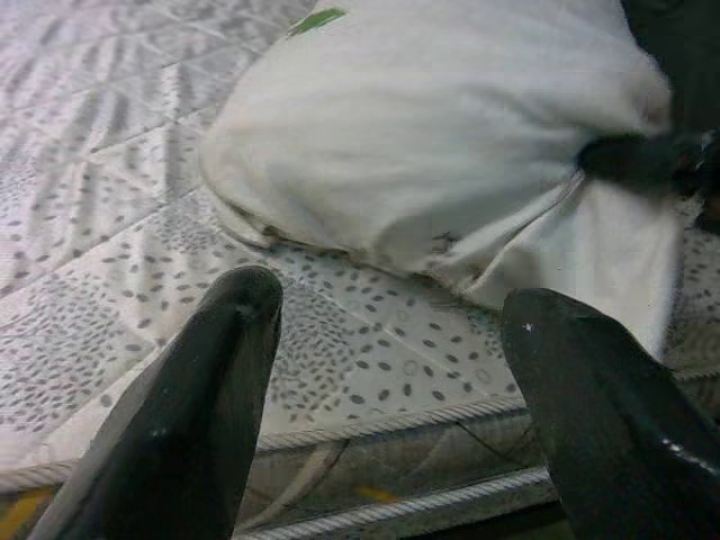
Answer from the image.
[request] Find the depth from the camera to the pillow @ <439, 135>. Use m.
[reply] 0.259 m
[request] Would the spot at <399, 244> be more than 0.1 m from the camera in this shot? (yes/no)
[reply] Yes
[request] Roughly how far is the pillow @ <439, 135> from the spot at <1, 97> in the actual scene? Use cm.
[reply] 42.6 cm
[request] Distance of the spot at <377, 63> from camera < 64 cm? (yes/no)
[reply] Yes
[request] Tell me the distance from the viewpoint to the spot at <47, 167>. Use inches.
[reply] 14.6 in
